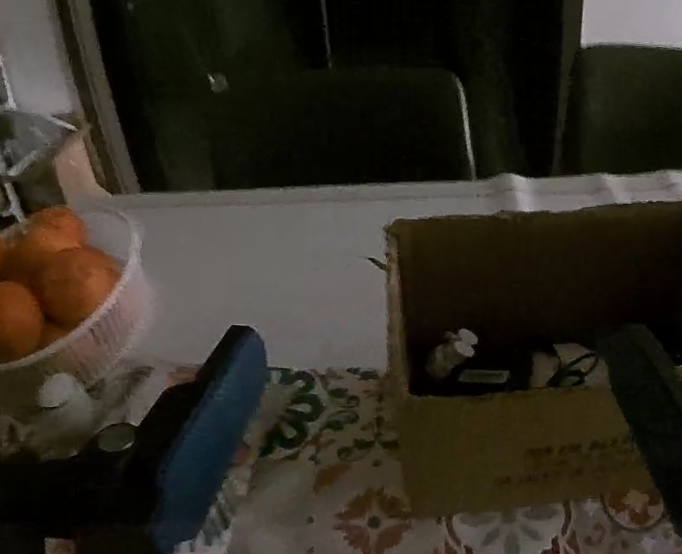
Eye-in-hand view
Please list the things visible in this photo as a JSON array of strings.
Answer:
["basket", "orange fruits", "cardboard box", "small items inside the box", "gripper fingers", "table", "patterned table covering", "chairs"]
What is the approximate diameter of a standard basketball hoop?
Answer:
A standard basketball hoop is approximately 45 centimetres (18 inches) in diameter.
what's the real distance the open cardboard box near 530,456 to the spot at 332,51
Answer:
146.9 cm
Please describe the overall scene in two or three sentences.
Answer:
A dimly lit table, partly covered by a colourful patterned surface, holds a basket of orange fruit on the left and an open cardboard box with several small items on the right. Parts of a gripper extend into the foreground, one of them with a blue face. Dark chairs stand behind the table.
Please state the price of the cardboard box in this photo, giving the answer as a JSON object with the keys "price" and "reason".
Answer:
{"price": null, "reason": "The price of the box cannot be determined from the photo."}
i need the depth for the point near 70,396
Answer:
37.6 cm
